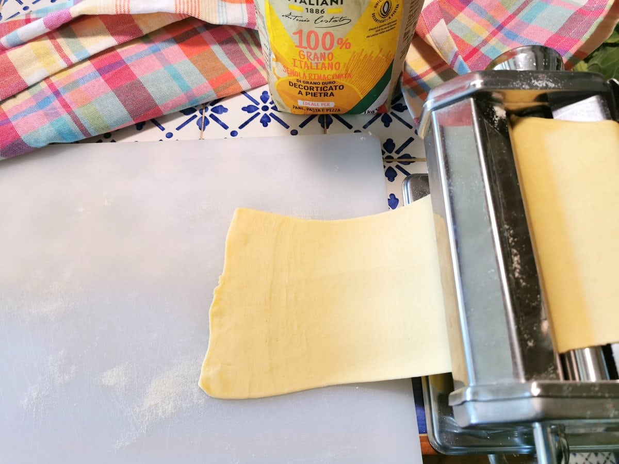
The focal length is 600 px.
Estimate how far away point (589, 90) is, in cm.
35.4
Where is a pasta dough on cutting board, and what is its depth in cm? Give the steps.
Pixel: (325, 302)
Endpoints: (210, 330), (439, 276)
Span in the image = √((439 − 210)² + (330 − 276)²) = 235 px
Physical span ≈ 15.5 cm
Depth = focal length × physical span / span in the image = 600 × 15.5 / 235 = 39.6 cm
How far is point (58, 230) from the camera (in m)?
0.443
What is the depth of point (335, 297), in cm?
39.9
